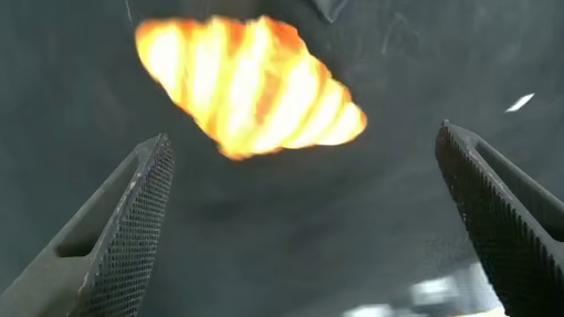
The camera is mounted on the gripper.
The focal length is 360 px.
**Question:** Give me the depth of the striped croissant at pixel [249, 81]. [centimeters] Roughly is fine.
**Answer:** 19cm.

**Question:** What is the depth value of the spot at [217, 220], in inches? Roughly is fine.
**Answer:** 10in.

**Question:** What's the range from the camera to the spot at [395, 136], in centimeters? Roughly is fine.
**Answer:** 30cm.

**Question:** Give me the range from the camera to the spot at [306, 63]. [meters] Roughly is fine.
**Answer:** 0.21m.

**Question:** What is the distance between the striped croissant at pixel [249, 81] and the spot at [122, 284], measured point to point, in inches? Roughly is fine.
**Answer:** 5in.

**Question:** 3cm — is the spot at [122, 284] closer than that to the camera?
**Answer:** No.

